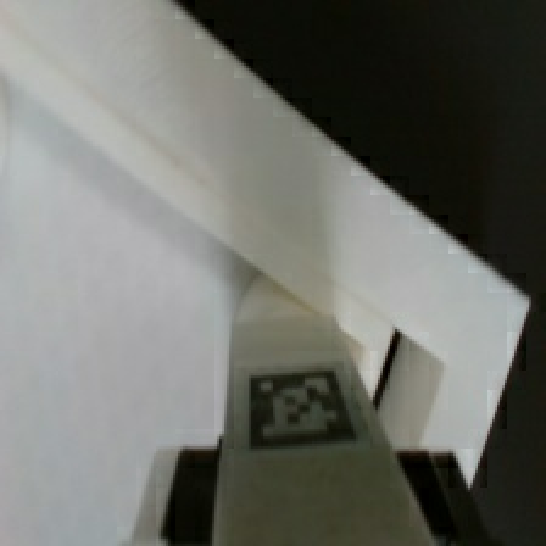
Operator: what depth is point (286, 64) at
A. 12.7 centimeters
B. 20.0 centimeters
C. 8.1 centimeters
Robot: A
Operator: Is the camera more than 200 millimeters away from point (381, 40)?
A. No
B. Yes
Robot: A
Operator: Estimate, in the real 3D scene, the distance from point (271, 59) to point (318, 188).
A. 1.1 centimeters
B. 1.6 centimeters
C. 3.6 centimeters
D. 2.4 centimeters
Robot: C
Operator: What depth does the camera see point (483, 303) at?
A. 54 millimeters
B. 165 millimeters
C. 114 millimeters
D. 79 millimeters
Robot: C
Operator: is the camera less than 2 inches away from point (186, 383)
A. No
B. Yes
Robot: A
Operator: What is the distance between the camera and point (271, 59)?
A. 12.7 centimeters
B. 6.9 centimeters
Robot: A
